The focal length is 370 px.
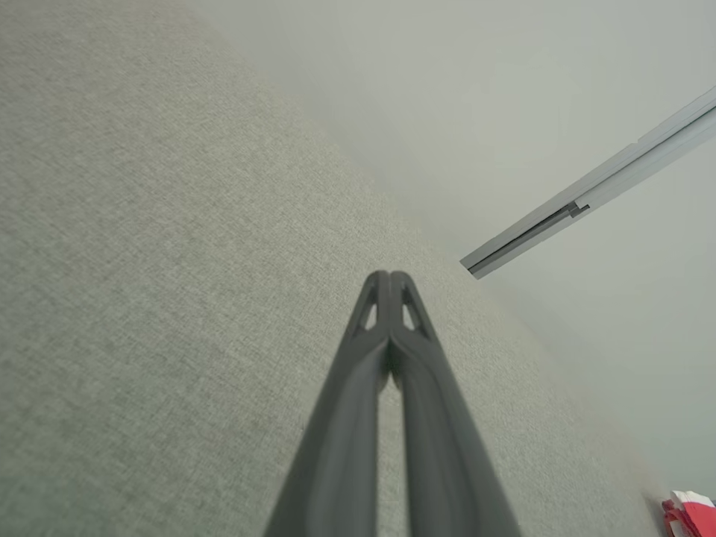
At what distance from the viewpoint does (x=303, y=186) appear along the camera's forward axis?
29.0 centimetres

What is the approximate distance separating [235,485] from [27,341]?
9.0 cm

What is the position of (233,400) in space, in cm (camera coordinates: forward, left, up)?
(16.4, 5.3, -5.7)

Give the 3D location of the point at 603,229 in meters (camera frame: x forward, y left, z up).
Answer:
(0.640, -0.463, 0.073)

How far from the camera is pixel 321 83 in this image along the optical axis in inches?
25.07

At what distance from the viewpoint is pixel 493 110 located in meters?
0.58

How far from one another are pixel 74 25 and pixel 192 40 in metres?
0.10

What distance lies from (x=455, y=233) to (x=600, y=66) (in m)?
0.37

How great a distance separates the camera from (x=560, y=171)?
60.6 centimetres

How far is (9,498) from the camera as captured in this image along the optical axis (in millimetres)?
112

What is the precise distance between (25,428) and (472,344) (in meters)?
0.29

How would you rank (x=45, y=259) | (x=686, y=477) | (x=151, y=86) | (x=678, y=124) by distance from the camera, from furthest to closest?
(x=686, y=477) → (x=678, y=124) → (x=151, y=86) → (x=45, y=259)

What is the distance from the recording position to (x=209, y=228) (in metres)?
0.21

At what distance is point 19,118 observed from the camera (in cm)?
17.2

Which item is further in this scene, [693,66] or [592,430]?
[693,66]

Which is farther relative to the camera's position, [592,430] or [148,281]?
[592,430]

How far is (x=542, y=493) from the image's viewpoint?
26.6 centimetres

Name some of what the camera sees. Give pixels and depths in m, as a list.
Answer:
- garment (693, 514): 0.372 m
